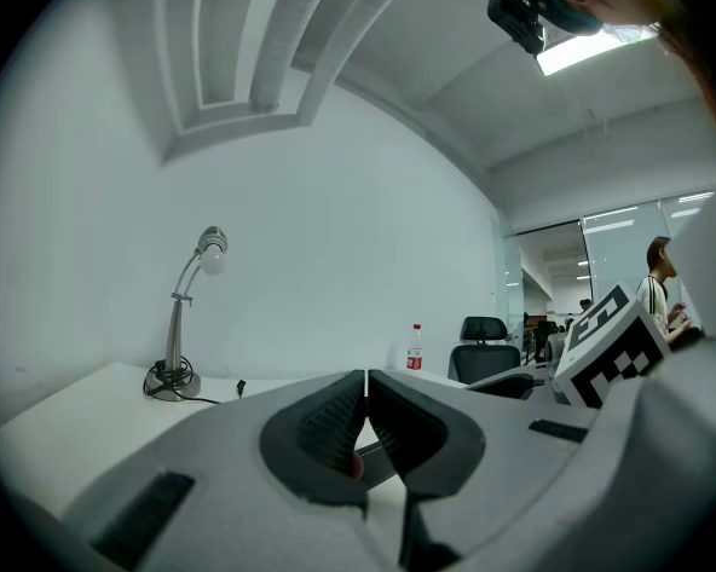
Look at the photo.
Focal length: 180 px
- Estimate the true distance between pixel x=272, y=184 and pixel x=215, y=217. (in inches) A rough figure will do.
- Approx. 10 inches
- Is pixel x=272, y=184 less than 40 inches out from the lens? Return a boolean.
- True
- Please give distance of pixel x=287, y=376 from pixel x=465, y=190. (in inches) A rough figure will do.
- Approx. 74 inches
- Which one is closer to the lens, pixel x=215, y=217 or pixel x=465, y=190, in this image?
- Pixel x=215, y=217
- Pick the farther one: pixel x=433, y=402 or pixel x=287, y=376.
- Pixel x=287, y=376
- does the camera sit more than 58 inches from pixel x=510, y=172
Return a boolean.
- True
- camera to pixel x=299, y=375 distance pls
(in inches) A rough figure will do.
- Approx. 24 inches
